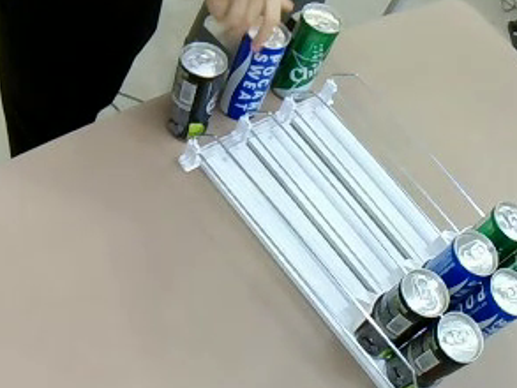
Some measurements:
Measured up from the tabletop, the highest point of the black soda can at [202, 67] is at 0.116 m.
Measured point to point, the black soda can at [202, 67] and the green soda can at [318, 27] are 0.161 m apart.
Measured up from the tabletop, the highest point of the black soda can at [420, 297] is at 0.129 m.
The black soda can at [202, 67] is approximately 0.051 m in width.
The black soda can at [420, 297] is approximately 0.046 m in width.
